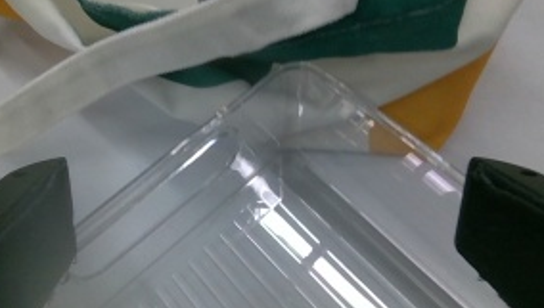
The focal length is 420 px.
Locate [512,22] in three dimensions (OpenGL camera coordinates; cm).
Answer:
(14.6, 8.1, -26.9)

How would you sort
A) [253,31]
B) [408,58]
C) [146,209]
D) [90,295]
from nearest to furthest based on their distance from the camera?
1. [253,31]
2. [408,58]
3. [90,295]
4. [146,209]

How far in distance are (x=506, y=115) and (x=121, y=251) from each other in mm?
218

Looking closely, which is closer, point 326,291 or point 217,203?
point 326,291

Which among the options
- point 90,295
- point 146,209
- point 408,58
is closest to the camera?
point 408,58

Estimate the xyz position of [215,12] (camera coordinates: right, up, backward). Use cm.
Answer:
(-1.9, 4.8, -14.0)

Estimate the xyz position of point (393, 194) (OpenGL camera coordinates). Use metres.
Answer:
(0.061, -0.020, -0.221)

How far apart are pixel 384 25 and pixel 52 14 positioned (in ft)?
0.51

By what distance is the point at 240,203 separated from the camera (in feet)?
0.72

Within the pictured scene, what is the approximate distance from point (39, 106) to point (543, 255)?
0.642 ft

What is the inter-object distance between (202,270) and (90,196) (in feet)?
0.25

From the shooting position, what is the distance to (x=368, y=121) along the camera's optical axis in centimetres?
21.3

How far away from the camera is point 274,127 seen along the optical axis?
0.22 metres

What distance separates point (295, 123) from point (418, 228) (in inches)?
3.09

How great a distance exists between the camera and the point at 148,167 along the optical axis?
23.0 centimetres

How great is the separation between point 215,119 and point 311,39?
0.08 m

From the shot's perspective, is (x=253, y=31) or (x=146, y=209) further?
(x=146, y=209)

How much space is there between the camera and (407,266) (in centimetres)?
20.4

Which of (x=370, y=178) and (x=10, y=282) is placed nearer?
(x=10, y=282)

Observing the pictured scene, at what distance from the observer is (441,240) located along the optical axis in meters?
0.21

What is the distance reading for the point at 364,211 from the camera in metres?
0.22

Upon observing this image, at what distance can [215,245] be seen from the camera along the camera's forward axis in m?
0.21

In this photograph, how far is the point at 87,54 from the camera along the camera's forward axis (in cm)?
16.8
